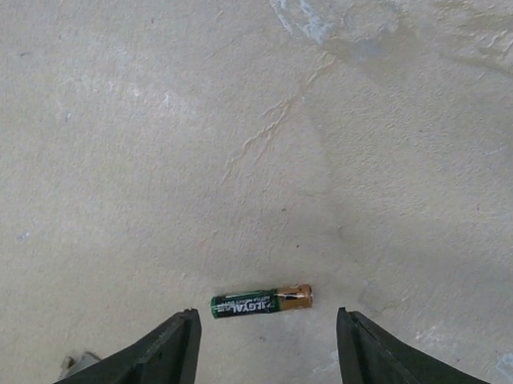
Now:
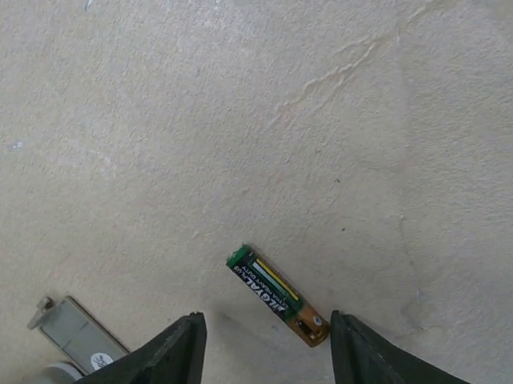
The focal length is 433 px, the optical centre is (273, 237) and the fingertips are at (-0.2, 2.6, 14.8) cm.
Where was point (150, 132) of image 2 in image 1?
[132, 203]
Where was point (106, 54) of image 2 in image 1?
[87, 150]
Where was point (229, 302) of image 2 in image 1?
[221, 325]
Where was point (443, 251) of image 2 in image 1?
[376, 246]
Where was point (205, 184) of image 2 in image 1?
[183, 233]
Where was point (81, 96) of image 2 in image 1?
[73, 186]
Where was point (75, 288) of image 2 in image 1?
[92, 343]
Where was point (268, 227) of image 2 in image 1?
[239, 257]
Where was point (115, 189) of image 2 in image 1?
[112, 253]
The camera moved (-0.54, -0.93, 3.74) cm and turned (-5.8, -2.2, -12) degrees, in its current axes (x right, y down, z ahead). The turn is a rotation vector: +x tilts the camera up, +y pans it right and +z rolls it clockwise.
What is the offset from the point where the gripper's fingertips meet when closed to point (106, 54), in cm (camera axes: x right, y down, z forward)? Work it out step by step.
Match in image 1: (87, 150)
Lens distortion: small
With the camera's turn undone = (87, 150) rotated by (5.8, 2.2, 12) degrees = (128, 69)
Disparity in x = 128 - 106 = 22 px
Pixels from centre = 128 - 273 = -145 px
Depth = (focal length * move right - pixels from centre * move ahead) / disparity = (433 * (-0.54) - (-145) * 3.74) / 22 = (-233.82 - (-542.3)) / 22 = 308.48 / 22 = 14.0 cm
Right of the camera = (x - centre x) * depth / focal length = (106 - 273) * 14.0 / 433 = -5.4 cm
Down from the camera = (y - centre y) * depth / focal length = (54 - 237) * 14.0 / 433 = -5.9 cm
Offset = (right, down, depth) - fingertips = (-5.4, -5.9, 14.0) - (-0.2, 2.6, 14.8) = (-5.2, -8.5, -0.8) cm
Between the fingers? no
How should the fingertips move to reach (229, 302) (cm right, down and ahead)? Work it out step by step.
Match in image 1: (221, 325)
Lens distortion: small
With the camera's turn undone = (221, 325) rotated by (5.8, 2.2, 12) degrees = (226, 269)
Disparity in y = 269 - 302 = -33 px
Pixels from centre = 269 - 237 = 32 px
Depth = (focal length * move down - pixels from centre * move ahead) / disparity = (433 * (-0.93) - 32 * 3.74) / (-33) = (-402.69 - 119.68) / (-33) = -522.37 / (-33) = 15.8 cm
Right of the camera = (x - centre x) * depth / focal length = (229 - 273) * 15.8 / 433 = -1.6 cm
Down from the camera = (y - centre y) * depth / focal length = (302 - 237) * 15.8 / 433 = 2.4 cm
Offset = (right, down, depth) - fingertips = (-1.6, 2.4, 15.8) - (-0.2, 2.6, 14.8) = (-1.4, -0.2, 1.0) cm
Between the fingers? maybe
